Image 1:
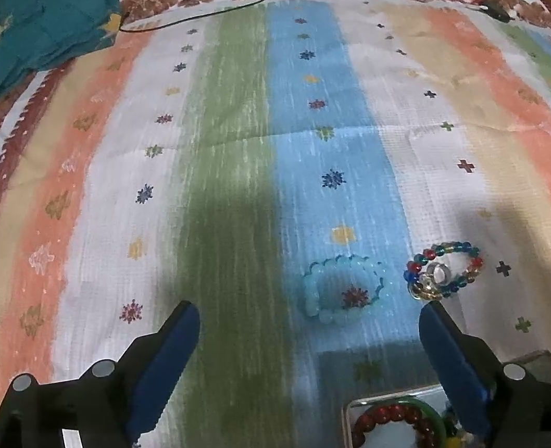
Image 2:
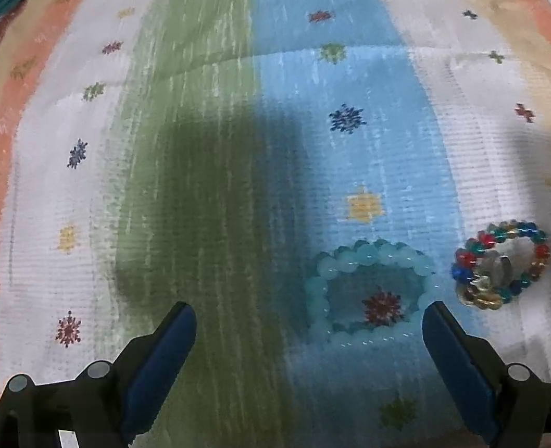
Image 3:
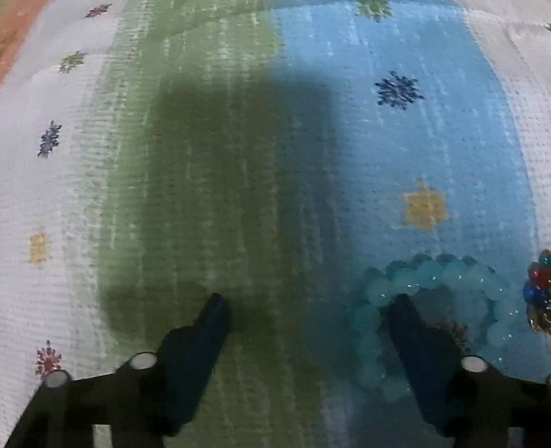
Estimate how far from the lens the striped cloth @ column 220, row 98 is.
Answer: Depth: 14.1 centimetres.
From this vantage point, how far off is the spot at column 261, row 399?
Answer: Its depth is about 10.7 centimetres.
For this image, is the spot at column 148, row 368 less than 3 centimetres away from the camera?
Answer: No
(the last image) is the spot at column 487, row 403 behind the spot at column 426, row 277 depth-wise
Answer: No
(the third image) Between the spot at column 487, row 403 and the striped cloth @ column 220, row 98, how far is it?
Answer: Around 15.4 centimetres.
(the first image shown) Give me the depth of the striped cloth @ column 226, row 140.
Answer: The depth is 33.5 centimetres.
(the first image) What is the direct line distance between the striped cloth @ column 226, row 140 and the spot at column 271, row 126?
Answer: Somewhere around 5.2 centimetres.
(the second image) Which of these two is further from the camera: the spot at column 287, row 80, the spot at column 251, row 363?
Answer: The spot at column 287, row 80 is farther.
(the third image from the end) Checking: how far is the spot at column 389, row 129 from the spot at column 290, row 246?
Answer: Approximately 17.3 centimetres.
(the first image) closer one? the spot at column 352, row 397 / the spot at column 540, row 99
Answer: The spot at column 352, row 397 is the nearer one.
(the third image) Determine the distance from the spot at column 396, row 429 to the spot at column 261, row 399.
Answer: The distance is about 5.5 centimetres.
